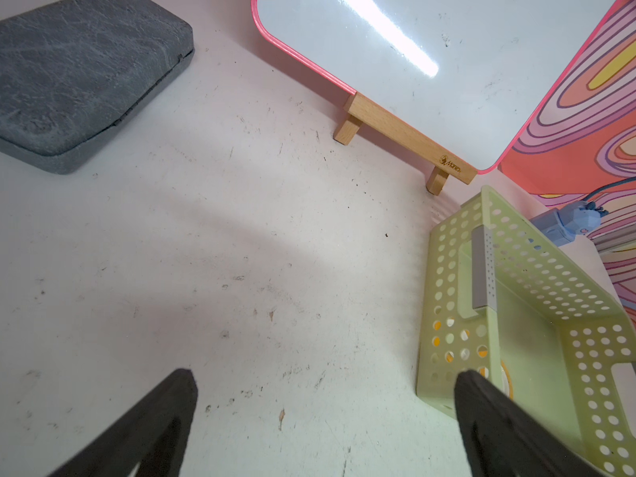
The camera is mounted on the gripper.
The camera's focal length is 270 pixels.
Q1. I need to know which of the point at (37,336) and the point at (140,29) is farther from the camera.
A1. The point at (140,29).

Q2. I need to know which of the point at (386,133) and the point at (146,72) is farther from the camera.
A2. The point at (386,133).

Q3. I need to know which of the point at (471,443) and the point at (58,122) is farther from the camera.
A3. The point at (58,122).

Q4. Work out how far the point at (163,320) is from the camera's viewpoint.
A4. About 17 cm.

